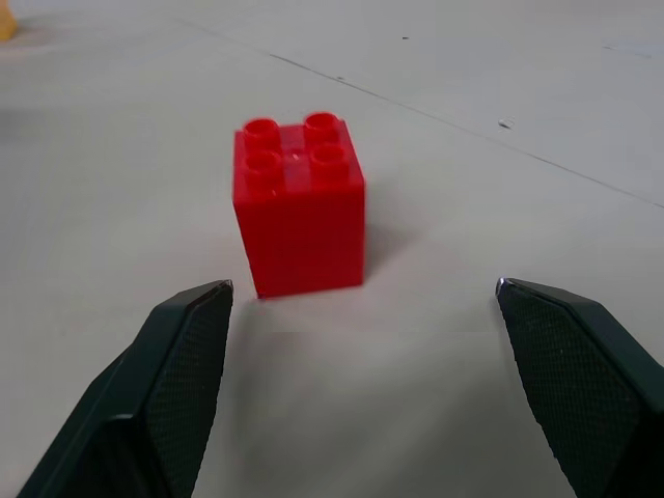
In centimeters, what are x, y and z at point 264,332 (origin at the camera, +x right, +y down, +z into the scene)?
(-1.6, 2.1, 10.5)

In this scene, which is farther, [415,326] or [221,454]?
[415,326]

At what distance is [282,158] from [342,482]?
72 mm

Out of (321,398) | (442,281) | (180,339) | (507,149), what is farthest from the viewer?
(507,149)

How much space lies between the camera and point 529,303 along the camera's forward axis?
3.42 inches

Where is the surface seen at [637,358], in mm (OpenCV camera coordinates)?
(48, 17, 63)

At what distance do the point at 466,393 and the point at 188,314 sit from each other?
6.1 cm

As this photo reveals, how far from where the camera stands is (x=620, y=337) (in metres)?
0.067

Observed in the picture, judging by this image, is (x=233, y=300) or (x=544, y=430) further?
(x=233, y=300)

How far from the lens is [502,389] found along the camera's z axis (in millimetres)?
90

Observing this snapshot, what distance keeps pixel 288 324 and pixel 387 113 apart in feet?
0.378

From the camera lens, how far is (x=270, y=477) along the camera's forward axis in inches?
3.16

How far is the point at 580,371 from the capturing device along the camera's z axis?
0.069 meters

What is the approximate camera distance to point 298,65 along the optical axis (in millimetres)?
226

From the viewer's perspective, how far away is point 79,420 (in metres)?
0.057

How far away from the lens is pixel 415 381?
3.68 inches

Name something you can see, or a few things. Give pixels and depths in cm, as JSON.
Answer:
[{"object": "red cube", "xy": [299, 205], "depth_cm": 9.2}]

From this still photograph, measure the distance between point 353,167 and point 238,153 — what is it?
3.0 centimetres
